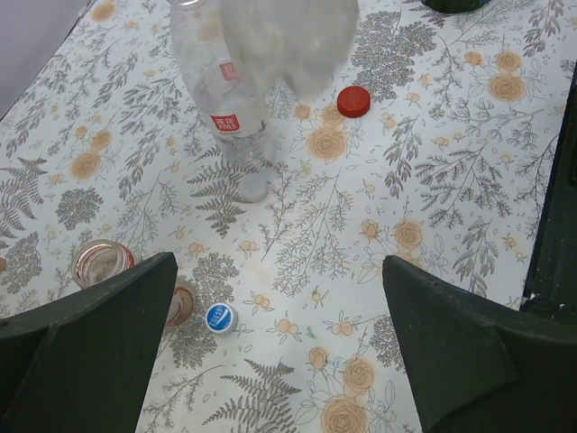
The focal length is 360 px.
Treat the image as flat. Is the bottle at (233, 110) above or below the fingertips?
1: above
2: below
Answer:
1
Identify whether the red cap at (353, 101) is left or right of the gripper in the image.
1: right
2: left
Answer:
1
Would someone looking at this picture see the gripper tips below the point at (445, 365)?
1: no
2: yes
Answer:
1
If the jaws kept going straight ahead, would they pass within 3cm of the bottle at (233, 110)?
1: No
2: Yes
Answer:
1
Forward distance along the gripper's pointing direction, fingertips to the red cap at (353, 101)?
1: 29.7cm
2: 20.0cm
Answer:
1
